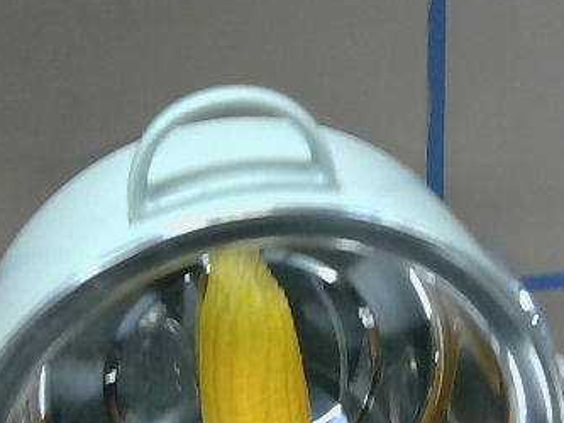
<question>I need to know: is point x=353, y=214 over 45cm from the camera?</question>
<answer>no</answer>
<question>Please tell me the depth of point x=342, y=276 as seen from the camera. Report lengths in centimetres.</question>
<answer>36.9cm</answer>
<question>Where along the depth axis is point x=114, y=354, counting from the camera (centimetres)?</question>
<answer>37.1cm</answer>
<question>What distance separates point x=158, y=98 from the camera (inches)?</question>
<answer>14.6in</answer>
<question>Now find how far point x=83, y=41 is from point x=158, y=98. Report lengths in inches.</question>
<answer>1.7in</answer>
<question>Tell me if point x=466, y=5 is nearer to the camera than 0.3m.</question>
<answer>no</answer>
